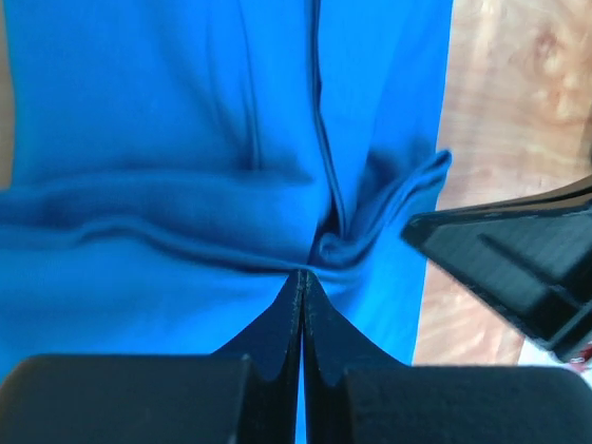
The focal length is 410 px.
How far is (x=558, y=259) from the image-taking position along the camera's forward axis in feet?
0.57

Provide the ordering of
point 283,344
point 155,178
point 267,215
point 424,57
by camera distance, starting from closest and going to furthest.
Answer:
1. point 283,344
2. point 155,178
3. point 267,215
4. point 424,57

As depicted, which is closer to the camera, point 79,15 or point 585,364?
point 79,15

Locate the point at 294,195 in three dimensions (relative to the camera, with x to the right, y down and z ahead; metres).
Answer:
(0.000, -0.010, 0.162)

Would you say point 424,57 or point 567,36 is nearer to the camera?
point 424,57

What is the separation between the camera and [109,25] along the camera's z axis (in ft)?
0.40

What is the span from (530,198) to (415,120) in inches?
2.72

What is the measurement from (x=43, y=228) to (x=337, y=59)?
0.12 metres

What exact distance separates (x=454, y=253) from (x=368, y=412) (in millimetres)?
173

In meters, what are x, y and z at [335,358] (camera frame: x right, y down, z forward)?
(0.007, 0.025, 0.076)

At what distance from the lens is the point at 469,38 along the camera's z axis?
249 millimetres

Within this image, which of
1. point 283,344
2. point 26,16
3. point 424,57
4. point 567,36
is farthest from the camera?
point 567,36

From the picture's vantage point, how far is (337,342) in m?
0.09

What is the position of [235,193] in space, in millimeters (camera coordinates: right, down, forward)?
(-22, -10, 152)

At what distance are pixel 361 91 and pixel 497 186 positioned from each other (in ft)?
0.65

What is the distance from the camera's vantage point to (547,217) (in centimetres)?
17.1

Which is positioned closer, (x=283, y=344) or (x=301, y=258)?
(x=283, y=344)

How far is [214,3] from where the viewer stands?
13.5cm

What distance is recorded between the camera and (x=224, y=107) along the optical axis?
5.79 inches

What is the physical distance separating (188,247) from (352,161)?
0.08 m

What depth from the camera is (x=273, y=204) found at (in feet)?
0.52

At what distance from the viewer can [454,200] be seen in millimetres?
287

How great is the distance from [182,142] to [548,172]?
0.37 m
